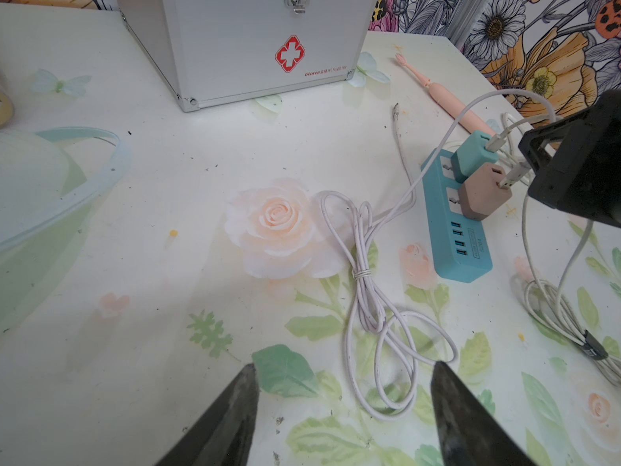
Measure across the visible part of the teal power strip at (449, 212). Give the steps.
Physical size ≈ 14.6 cm
Endpoints: (435, 160), (468, 282)
Size in the image = √((468 - 435)² + (282 - 160)²) = 126 px
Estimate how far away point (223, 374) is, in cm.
18.7
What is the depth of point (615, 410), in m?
0.277
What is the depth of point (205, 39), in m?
0.244
